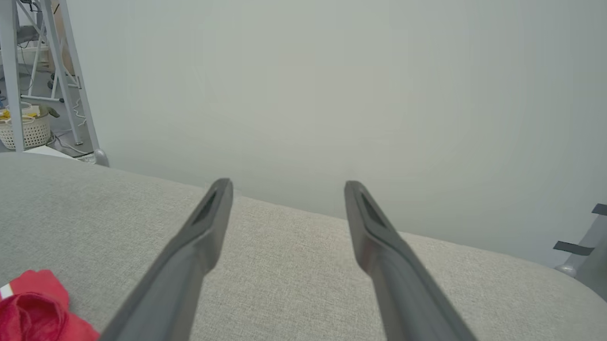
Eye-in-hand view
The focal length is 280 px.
<question>is the point at 496,130 behind the point at 46,287 depth-wise
Yes or no?</question>
<answer>Yes</answer>
<question>Where along the depth axis is the point at 54,182, counting from the camera? Reply in plain English.</question>
<answer>Depth: 42.0 centimeters.</answer>
<question>The point at 382,45 vs the point at 166,84, which is nearer the lens? Reply in plain English.</question>
<answer>The point at 382,45, by the look of it.</answer>
<question>Report the depth value at the point at 560,164. Reply in plain English.</question>
<answer>50.8 centimeters from the camera.</answer>
<question>Distance from camera to the point at 163,0: does it exceed 40 centimeters? Yes or no?</question>
<answer>Yes</answer>
